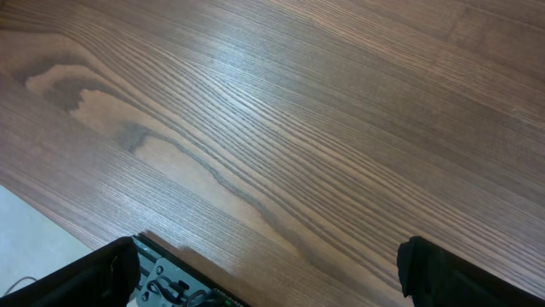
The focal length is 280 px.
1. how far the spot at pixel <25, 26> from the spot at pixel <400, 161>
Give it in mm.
581 mm.
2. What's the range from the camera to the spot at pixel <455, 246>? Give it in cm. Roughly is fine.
31 cm.
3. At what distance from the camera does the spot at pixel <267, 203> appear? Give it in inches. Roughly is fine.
14 in.
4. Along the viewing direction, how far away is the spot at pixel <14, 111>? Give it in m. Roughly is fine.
0.41 m.
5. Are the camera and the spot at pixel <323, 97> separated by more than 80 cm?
No.
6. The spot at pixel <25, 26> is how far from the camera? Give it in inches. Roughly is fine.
17 in.
